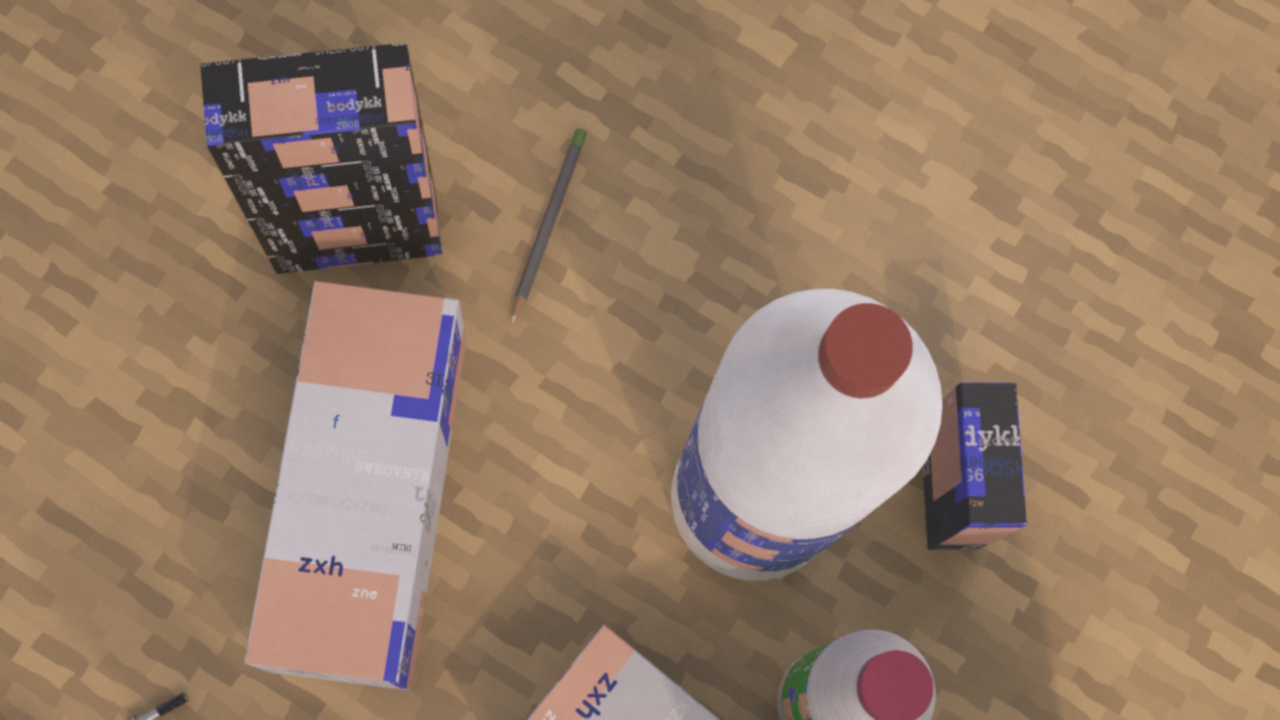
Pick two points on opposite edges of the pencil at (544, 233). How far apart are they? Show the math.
Actual size ≈ 11.6 cm
Endpoints: (512, 322), (582, 129)
Apparent size = √((582 − 512)² + (322 − 129)²) = 205 px
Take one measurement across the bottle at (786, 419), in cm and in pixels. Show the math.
Actual size ≈ 8.4 cm
Endpoints: (728, 347), (864, 516)
Apparent size = √((864 − 728)² + (516 − 347)²) = 217 px
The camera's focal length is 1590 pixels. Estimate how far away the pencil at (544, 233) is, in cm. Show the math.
Distance from the camera = focal length × actual size / apparent size = 1590 × 11.6 / 205 = 90.0 cm
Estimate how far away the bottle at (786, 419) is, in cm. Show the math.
Distance from the camera = focal length × actual size / apparent size = 1590 × 8.4 / 217 = 61.5 cm
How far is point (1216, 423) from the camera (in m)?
0.864
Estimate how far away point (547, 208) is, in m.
0.868
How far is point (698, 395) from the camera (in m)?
0.851
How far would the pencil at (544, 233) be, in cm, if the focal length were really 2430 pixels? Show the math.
Distance from the camera = focal length × actual size / apparent size = 2430 × 11.6 / 205 = 137.5 cm
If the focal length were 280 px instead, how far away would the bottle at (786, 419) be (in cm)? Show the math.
Distance from the camera = focal length × actual size / apparent size = 280 × 8.4 / 217 = 10.8 cm
